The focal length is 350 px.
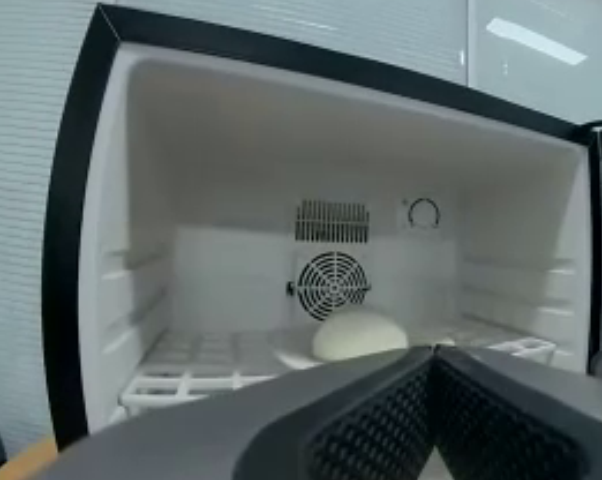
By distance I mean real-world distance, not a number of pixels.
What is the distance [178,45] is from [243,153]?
6.83 inches

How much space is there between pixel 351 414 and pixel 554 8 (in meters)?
1.636

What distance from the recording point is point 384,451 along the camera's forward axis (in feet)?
0.285

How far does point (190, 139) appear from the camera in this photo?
299 millimetres

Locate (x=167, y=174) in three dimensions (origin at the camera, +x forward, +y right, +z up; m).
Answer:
(0.311, -0.117, 0.053)

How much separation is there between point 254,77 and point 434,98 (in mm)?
116

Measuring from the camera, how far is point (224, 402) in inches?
3.45

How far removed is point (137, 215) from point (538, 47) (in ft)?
4.534

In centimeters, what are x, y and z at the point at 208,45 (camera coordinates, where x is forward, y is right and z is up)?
(18.1, -5.6, 10.3)

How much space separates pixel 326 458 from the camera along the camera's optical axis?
72 mm

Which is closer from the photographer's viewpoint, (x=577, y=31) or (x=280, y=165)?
(x=280, y=165)

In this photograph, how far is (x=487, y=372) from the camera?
0.276 feet

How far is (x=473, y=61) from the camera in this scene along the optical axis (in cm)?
92.6

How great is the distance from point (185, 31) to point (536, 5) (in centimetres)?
145.3

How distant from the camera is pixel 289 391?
0.301ft

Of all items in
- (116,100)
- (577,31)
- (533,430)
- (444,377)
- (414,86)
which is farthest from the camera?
(577,31)

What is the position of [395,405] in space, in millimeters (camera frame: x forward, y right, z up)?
(90, 23, -46)

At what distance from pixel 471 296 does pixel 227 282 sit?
0.287 meters

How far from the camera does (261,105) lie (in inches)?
8.64

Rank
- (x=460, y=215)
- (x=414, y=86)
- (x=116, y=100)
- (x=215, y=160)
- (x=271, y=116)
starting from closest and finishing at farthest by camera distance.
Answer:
(x=116, y=100) → (x=414, y=86) → (x=271, y=116) → (x=215, y=160) → (x=460, y=215)

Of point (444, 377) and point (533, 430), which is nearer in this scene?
point (533, 430)

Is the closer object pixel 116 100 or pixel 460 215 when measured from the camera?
pixel 116 100

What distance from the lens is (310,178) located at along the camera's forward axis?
0.400 meters
